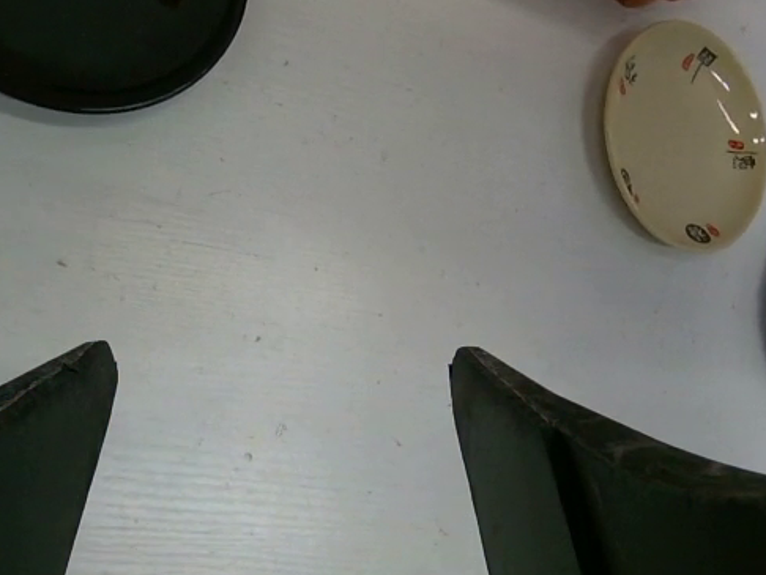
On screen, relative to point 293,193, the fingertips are lower.
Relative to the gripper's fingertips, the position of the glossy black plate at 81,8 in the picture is higher.
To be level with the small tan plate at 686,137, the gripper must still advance 26 cm.
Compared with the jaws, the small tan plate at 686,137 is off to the right.
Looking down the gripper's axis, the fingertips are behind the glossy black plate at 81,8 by 18 cm.
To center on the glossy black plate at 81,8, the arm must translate left.
